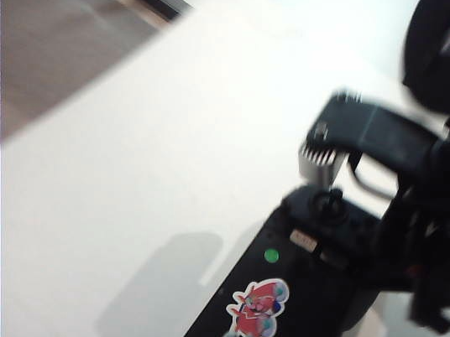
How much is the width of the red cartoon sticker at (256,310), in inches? about 1.2 in
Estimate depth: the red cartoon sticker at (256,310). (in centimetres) about 23.7 cm
